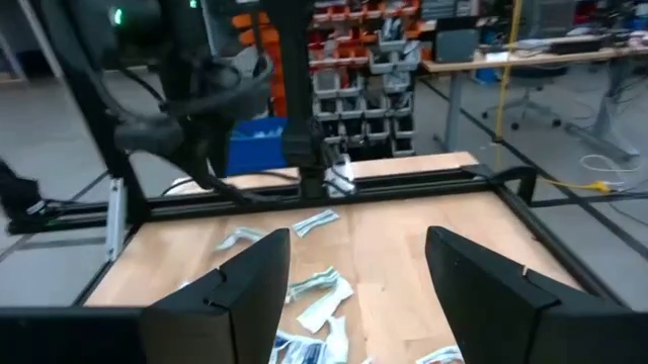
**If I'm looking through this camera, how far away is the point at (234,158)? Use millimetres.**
~2294mm

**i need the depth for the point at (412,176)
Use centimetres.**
~70.6cm

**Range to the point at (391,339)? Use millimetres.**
~402mm

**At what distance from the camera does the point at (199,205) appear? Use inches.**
~27.2in

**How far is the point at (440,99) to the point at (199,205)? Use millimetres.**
~3672mm

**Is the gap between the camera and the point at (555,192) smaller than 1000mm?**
No

